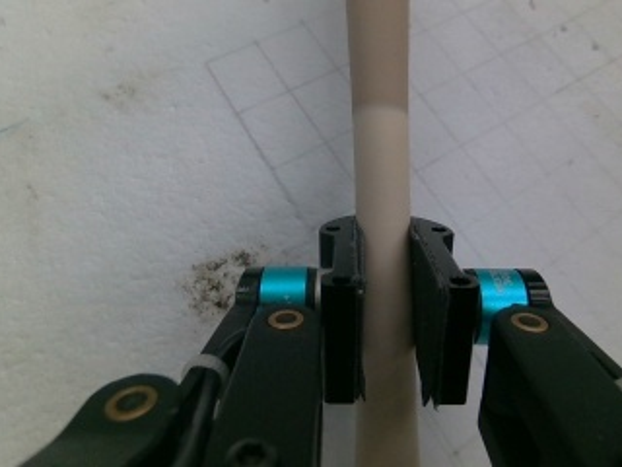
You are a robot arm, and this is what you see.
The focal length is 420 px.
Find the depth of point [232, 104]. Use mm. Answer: 143 millimetres.
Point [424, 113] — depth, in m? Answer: 0.144 metres.
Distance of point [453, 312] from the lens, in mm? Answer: 71 millimetres.
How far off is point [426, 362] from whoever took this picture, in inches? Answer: 3.2 inches.
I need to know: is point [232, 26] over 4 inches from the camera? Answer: Yes.
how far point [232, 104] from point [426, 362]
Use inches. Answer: 4.1 inches.
